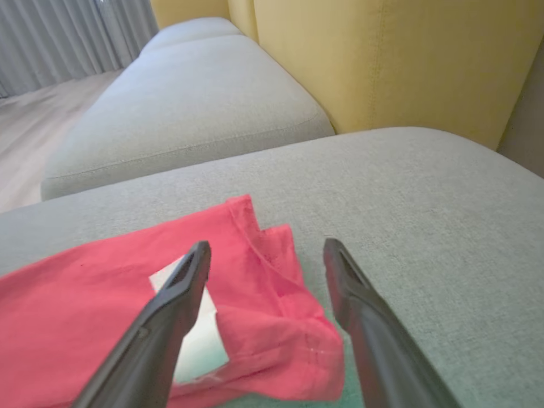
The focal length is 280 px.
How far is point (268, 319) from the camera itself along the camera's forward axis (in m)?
0.12

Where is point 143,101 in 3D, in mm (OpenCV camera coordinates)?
(-273, -216, 598)

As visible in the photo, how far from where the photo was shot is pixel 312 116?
0.53 m

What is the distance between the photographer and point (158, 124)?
510 mm

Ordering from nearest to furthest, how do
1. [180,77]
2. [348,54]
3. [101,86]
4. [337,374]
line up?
[337,374]
[348,54]
[180,77]
[101,86]

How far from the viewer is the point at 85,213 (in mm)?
277

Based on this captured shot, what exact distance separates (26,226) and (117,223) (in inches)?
4.37

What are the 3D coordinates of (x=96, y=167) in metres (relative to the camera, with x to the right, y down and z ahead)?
(-0.298, -0.062, 0.468)

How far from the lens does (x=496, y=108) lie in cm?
49.6

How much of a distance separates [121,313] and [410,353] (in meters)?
0.14

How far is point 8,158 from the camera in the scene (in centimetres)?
149.3

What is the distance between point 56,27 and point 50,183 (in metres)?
3.36

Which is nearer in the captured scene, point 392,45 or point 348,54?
point 392,45

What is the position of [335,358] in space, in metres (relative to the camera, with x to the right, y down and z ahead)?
(0.027, 0.066, 0.115)

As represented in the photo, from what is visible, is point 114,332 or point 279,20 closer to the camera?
point 114,332

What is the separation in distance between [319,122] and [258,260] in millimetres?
423

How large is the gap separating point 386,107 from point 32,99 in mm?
3375

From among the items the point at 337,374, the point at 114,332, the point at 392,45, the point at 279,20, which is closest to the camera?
the point at 337,374

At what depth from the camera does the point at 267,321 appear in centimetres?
12.4

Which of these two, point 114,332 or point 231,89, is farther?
point 231,89

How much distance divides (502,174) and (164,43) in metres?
1.59

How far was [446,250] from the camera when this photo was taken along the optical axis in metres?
0.19

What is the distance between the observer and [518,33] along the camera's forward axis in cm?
42.5
